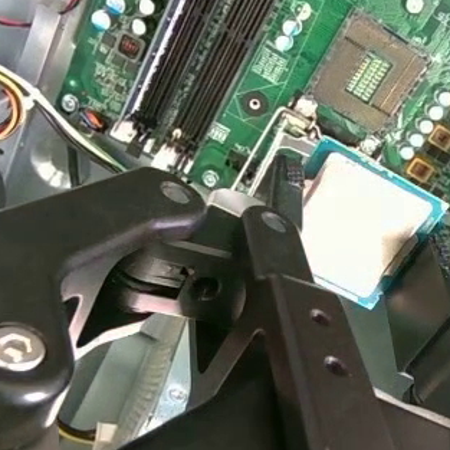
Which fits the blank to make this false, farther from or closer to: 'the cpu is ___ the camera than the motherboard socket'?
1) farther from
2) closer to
1
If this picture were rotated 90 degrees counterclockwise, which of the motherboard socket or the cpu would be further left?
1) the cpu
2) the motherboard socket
2
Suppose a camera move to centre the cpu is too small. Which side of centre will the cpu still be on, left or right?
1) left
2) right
2
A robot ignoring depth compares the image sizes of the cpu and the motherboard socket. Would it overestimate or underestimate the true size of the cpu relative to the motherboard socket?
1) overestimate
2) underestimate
1
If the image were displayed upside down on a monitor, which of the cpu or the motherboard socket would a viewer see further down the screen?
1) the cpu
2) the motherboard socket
2
